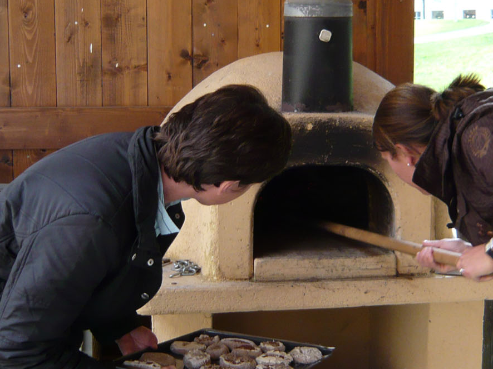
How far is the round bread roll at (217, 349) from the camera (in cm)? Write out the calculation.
Edge pixels: (209, 354), (226, 345)
Actual span ~ 6.2 cm
Span in pixels = sqrt((226 - 209)**2 + (354 - 345)**2) = 19 px
Focal length ~ 750 px
Depth = focal length * actual span / span in pixels = 750 * 6.2 / 19 = 244.7 cm
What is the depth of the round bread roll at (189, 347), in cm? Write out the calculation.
Edge pixels: (170, 347), (205, 349)
Actual span ~ 11.0 cm
Span in pixels = sqrt((205 - 170)**2 + (349 - 347)**2) = 35 px
Depth = focal length * actual span / span in pixels = 750 * 11.0 / 35 = 235.7 cm
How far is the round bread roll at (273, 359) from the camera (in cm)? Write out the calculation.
Edge pixels: (255, 359), (292, 357)
Actual span ~ 11.2 cm
Span in pixels = sqrt((292 - 255)**2 + (359 - 357)**2) = 37 px
Depth = focal length * actual span / span in pixels = 750 * 11.2 / 37 = 227.0 cm
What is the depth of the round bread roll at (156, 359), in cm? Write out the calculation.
Edge pixels: (140, 357), (178, 361)
Actual span ~ 11.0 cm
Span in pixels = sqrt((178 - 140)**2 + (361 - 357)**2) = 38 px
Depth = focal length * actual span / span in pixels = 750 * 11.0 / 38 = 217.1 cm
